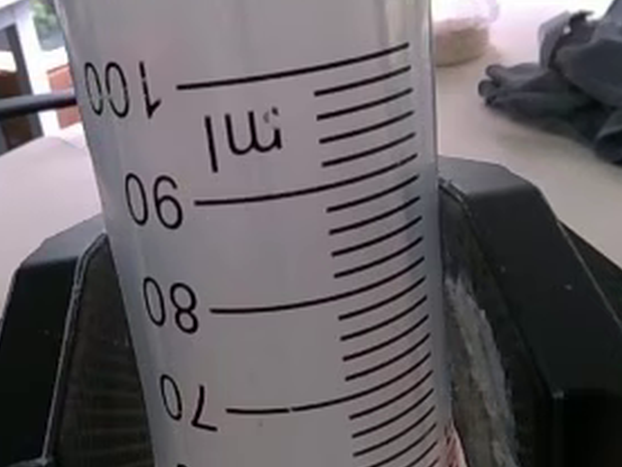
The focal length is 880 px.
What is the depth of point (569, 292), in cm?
6.7
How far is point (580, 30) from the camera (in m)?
0.49
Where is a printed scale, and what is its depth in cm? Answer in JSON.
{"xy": [263, 207], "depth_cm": 7.5}
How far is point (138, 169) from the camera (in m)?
0.08
